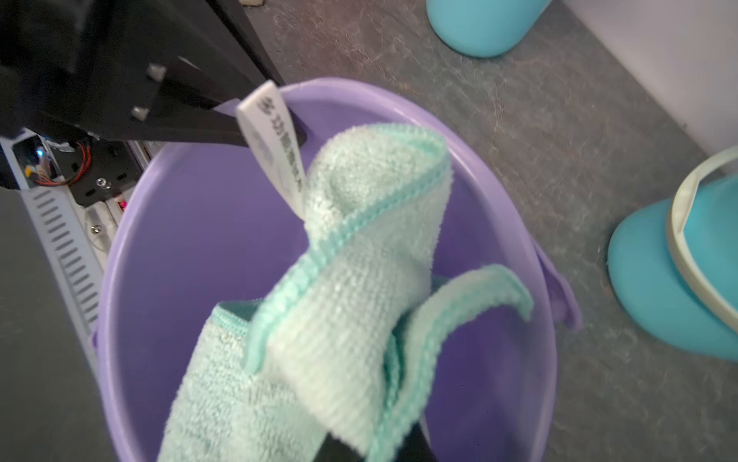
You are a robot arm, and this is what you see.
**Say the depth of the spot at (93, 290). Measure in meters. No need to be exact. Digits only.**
0.29

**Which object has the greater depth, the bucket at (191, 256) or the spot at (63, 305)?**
spot at (63, 305)

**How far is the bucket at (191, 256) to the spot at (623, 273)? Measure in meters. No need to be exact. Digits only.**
0.39

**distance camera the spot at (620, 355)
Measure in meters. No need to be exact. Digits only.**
0.28

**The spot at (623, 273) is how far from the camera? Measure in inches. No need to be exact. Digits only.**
11

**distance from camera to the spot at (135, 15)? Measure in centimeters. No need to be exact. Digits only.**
7

